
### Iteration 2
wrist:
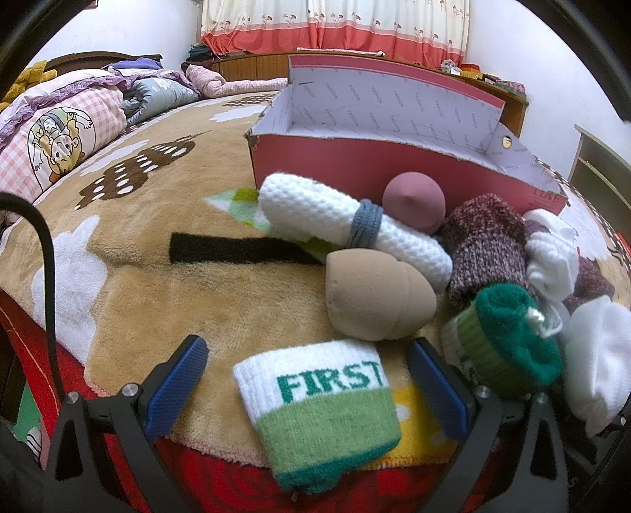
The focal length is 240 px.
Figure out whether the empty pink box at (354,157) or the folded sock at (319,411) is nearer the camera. the folded sock

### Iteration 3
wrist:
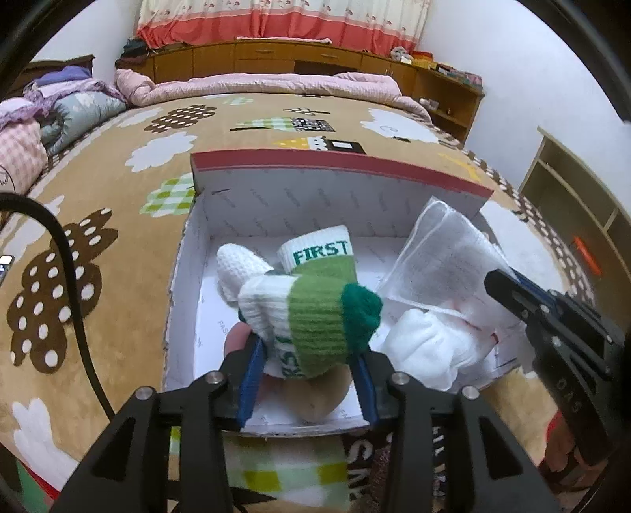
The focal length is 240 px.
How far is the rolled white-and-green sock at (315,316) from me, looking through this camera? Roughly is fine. roughly 9 cm
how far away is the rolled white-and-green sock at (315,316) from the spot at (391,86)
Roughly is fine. roughly 124 cm
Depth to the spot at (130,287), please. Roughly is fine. roughly 18 cm

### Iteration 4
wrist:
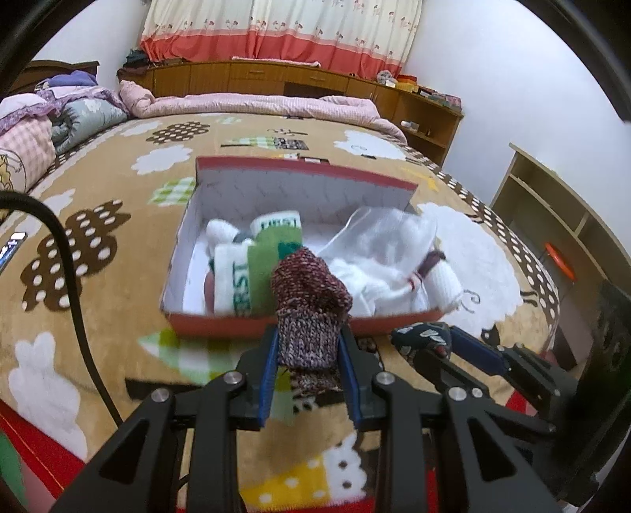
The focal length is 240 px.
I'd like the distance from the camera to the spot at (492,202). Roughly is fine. roughly 105 cm
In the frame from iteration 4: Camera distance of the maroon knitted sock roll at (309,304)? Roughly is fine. roughly 11 cm
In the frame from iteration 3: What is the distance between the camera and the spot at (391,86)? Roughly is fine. roughly 85 cm
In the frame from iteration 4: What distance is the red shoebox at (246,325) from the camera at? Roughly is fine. roughly 18 cm
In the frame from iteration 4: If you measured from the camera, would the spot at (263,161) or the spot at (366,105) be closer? the spot at (263,161)
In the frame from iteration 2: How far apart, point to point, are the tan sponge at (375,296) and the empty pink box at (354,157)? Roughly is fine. roughly 9 cm
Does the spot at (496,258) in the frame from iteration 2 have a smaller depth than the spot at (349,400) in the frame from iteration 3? yep
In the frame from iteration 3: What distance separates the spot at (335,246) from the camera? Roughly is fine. roughly 18 cm
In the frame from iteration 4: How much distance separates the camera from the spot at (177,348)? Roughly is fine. roughly 18 cm
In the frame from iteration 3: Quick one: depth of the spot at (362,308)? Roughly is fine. roughly 9 cm
